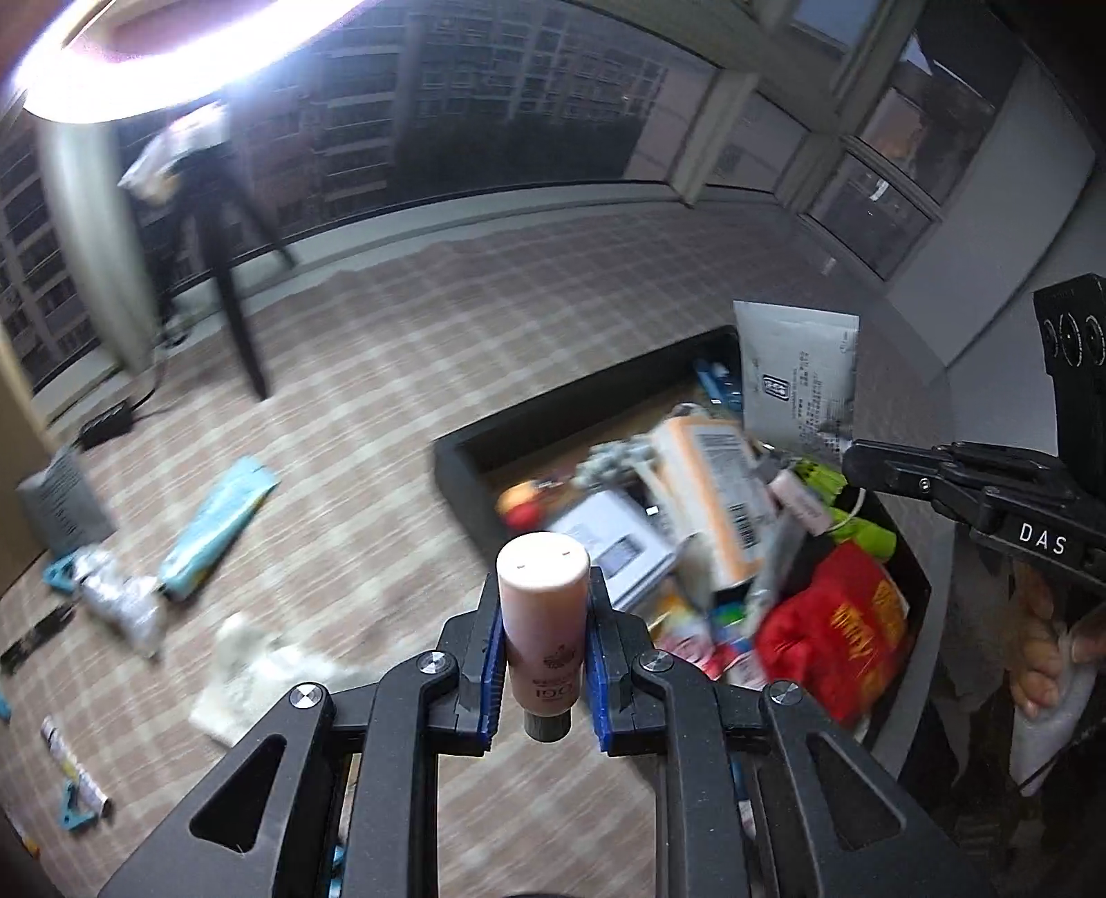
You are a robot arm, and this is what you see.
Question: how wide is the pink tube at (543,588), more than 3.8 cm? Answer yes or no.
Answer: no

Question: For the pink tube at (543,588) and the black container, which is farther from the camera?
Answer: the black container

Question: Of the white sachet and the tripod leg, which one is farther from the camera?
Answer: the tripod leg

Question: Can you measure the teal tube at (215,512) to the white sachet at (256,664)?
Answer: 9.6 cm

